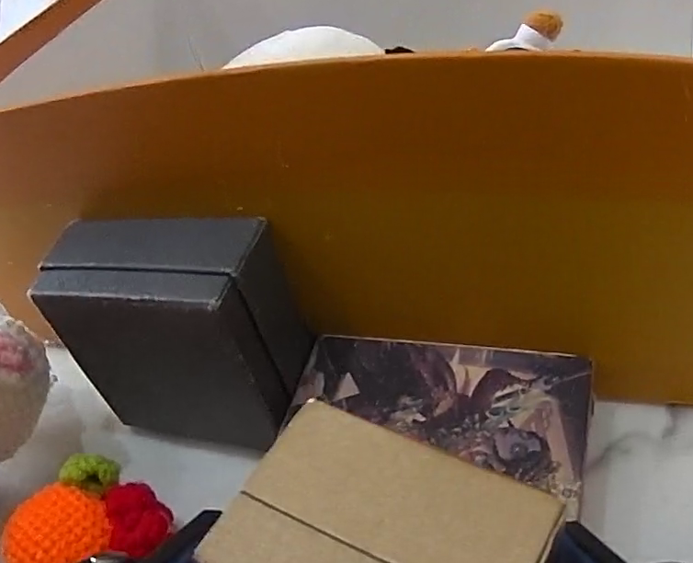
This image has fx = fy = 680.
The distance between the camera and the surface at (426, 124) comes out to 6.1 in.
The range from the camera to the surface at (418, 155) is 6.3 in.
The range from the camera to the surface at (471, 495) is 4.3 in.
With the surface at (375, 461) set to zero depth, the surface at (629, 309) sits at 2.2 in.
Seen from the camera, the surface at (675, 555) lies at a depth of 6.4 in.
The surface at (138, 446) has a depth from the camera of 9.1 in.
